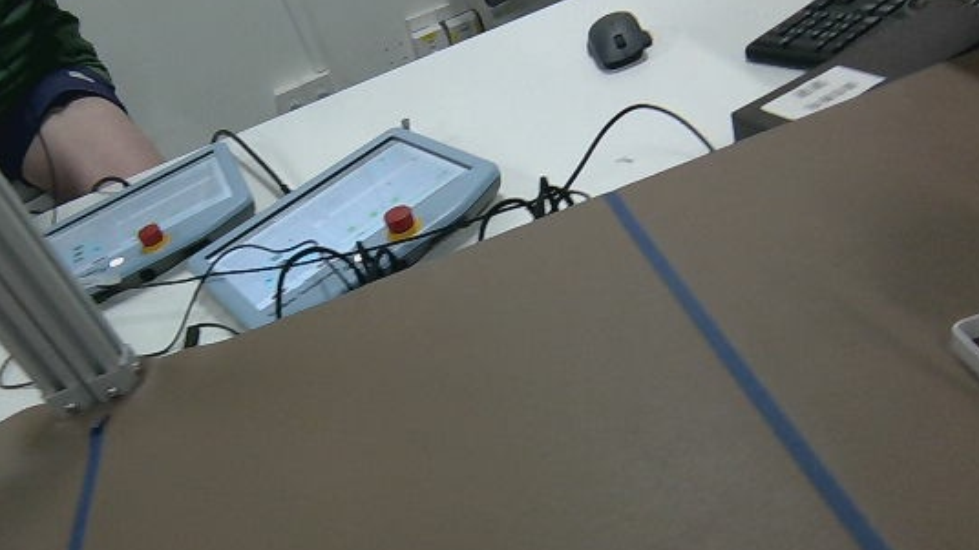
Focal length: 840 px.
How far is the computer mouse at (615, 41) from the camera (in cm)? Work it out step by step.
True size ≈ 6.6 cm
Edges: (596, 61), (636, 21)
Size in the image = √((636 - 596)² + (61 - 21)²) = 57 px
Distance = focal length · true size / size in the image = 840 · 6.6 / 57 = 97.3 cm
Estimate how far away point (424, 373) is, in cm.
52.6
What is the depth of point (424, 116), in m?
1.072
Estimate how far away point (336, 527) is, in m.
0.454
